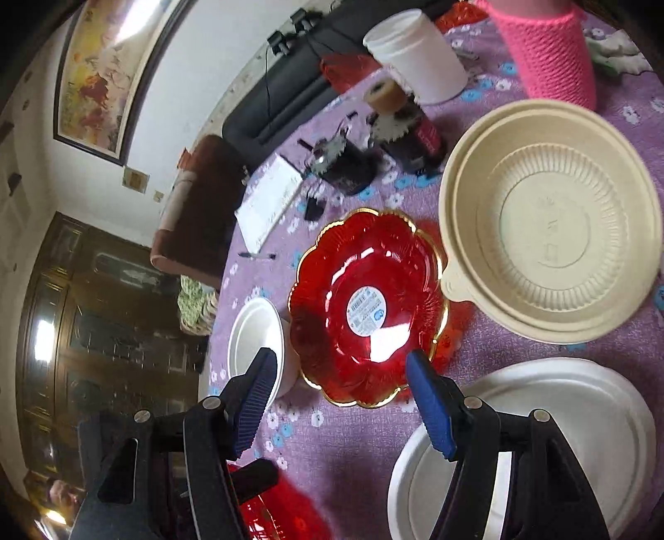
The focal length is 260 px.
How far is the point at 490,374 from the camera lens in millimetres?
97

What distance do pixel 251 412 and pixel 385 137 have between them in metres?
0.22

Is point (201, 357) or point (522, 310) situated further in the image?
point (201, 357)

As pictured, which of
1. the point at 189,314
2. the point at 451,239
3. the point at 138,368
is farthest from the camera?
the point at 138,368

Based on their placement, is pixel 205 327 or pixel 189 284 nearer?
pixel 189 284

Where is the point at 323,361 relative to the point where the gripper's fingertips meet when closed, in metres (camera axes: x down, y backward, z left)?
(0.033, -0.101, 0.016)

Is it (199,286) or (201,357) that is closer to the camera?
(199,286)

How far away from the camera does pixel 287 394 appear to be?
0.885 feet

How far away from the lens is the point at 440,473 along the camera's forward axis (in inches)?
4.48

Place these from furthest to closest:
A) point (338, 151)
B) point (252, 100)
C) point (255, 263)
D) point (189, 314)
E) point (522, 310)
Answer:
1. point (189, 314)
2. point (252, 100)
3. point (255, 263)
4. point (338, 151)
5. point (522, 310)

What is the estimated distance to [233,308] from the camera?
1.418 ft

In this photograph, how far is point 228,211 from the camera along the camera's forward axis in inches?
55.42

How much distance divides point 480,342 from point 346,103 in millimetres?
428

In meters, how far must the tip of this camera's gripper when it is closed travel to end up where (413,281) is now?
0.09

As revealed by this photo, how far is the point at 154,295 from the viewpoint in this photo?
2.63 meters

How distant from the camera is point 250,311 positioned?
29.7 centimetres

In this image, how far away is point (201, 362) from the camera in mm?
2703

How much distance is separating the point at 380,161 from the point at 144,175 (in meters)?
2.45

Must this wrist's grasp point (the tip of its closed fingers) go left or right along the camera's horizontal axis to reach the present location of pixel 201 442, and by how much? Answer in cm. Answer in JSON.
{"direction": "left", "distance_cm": 4.0}

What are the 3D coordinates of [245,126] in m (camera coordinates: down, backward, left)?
(-0.920, -1.194, 0.536)

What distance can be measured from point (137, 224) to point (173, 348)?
1.60m

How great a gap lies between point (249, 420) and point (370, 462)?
0.15 m

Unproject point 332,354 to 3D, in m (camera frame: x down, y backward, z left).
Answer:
(0.064, -0.233, 0.006)

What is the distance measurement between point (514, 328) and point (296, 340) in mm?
192

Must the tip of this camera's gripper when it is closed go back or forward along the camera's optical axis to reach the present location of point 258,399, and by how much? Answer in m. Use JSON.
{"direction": "back", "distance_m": 0.040}

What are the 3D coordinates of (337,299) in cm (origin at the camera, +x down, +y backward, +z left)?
(1.4, -24.9, 0.2)

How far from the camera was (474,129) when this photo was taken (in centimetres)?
12.5
